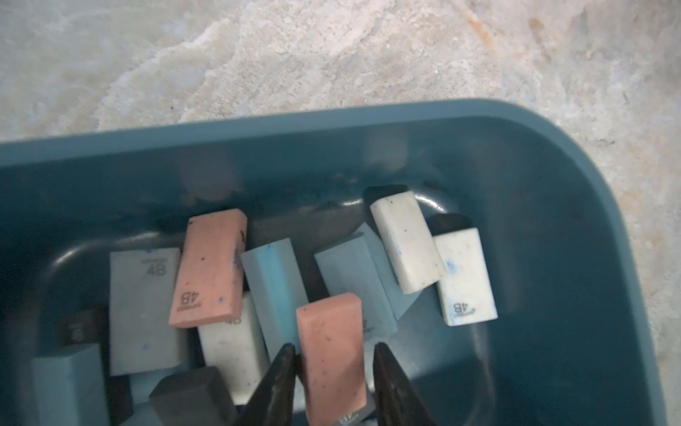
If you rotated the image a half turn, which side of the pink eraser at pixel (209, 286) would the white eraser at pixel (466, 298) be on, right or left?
left
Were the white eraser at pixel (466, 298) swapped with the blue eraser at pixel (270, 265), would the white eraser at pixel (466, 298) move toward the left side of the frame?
yes
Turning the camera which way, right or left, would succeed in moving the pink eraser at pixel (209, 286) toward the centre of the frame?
left
